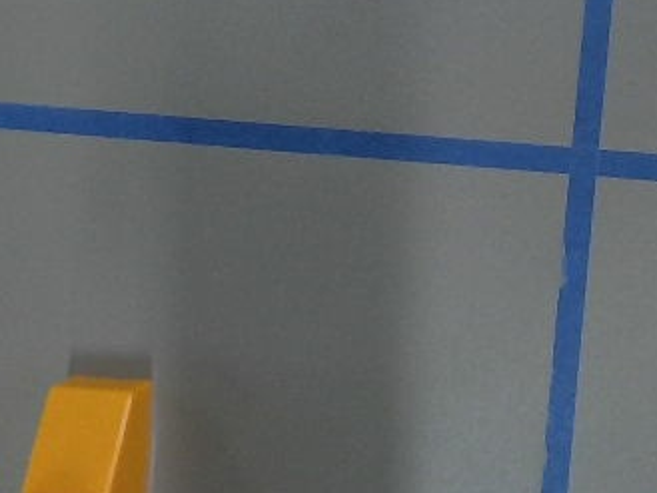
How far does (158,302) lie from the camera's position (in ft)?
1.181

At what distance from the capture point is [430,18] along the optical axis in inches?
13.02

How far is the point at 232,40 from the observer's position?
0.345 meters

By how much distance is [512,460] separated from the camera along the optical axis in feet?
1.121

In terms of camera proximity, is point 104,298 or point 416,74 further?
point 104,298

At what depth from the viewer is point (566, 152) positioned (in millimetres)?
327

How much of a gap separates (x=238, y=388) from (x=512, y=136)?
0.139 meters

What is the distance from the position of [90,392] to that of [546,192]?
0.584ft

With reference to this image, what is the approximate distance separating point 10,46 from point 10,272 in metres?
0.085

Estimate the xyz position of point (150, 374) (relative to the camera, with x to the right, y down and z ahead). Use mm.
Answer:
(-66, 48, 363)

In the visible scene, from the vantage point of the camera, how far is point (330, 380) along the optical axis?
351 millimetres

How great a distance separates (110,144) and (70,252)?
0.044 meters

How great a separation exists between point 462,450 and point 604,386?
0.189 ft

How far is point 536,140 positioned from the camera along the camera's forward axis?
32.8 centimetres

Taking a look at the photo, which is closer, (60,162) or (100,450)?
(100,450)

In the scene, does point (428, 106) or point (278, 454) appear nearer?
point (428, 106)

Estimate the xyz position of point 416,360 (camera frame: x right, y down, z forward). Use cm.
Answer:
(3.3, 4.2, 34.4)

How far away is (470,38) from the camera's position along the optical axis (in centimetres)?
32.9

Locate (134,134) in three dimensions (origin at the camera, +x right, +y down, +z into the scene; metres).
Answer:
(-0.072, -0.042, 0.355)

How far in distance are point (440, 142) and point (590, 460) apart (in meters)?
0.130

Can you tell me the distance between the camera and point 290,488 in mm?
358
